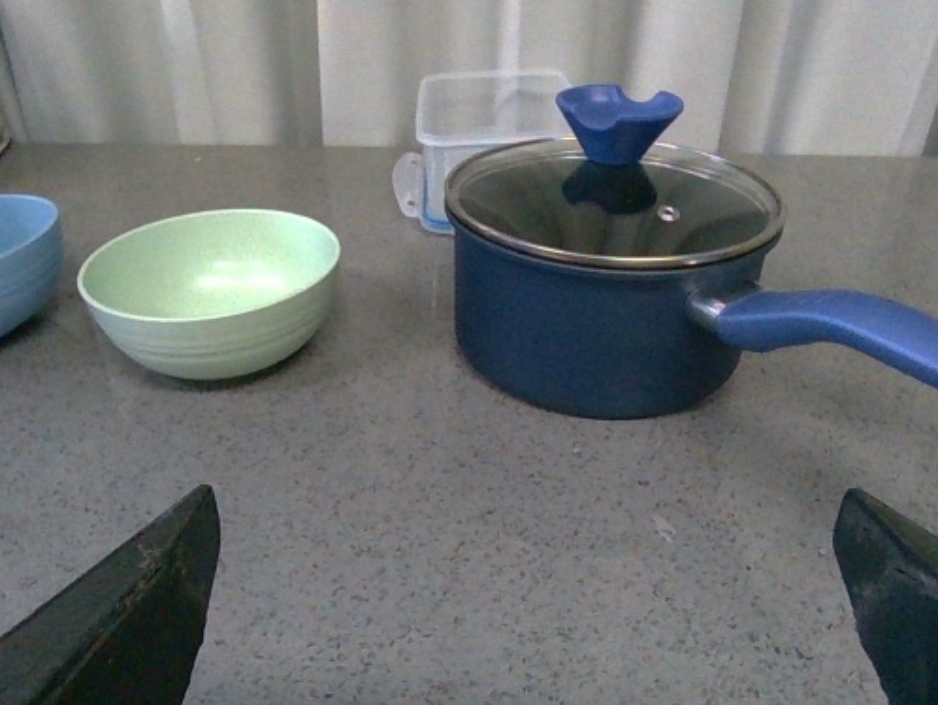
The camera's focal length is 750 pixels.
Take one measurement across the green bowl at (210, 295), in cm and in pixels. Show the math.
Real size: about 12.5 cm
Edge pixels: (80, 295), (332, 295)
Size in the image = 332 - 80 = 252 px
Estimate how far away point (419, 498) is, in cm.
32.3
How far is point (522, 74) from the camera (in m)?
0.71
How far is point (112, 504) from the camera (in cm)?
32.1
